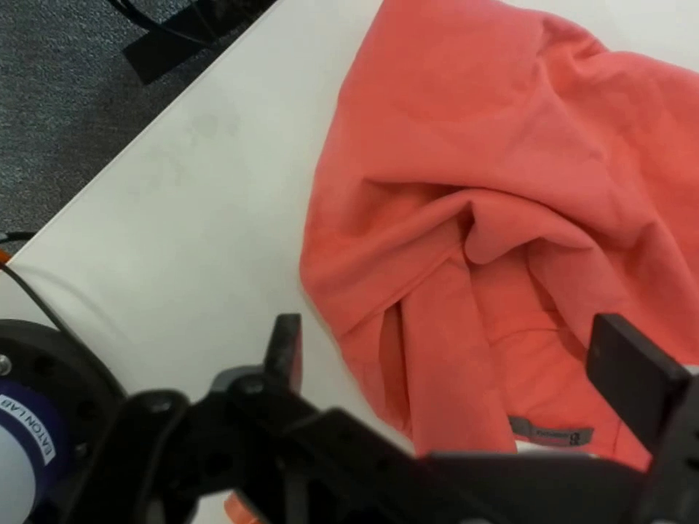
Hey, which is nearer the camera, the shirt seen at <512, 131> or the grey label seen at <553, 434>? The shirt is closest.
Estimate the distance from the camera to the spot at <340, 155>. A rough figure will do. Depth: 31 cm.
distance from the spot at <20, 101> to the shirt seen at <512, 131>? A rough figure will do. About 108 cm apart.
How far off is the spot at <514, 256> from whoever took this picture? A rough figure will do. Maybe 35 cm.
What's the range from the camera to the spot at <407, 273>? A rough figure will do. Roughly 33 cm.
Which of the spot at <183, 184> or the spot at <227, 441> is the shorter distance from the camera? The spot at <227, 441> sits closer.
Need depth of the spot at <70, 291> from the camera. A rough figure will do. Looks like 36 cm.
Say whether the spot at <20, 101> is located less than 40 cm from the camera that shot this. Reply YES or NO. NO.
